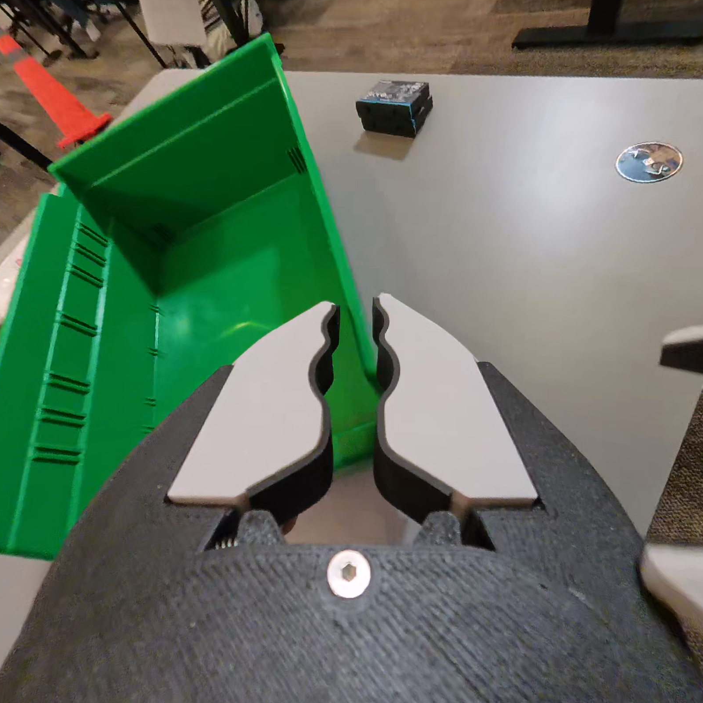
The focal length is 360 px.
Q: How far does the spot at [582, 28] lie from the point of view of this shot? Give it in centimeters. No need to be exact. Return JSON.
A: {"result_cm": 115}
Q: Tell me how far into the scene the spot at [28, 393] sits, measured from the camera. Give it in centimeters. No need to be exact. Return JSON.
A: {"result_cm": 21}
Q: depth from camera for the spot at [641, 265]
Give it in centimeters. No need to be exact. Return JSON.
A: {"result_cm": 20}
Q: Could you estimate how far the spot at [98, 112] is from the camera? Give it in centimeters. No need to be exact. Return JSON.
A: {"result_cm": 250}
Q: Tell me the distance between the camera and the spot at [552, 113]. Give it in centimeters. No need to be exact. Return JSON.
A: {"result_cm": 26}
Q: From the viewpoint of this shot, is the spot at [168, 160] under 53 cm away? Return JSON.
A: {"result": true}
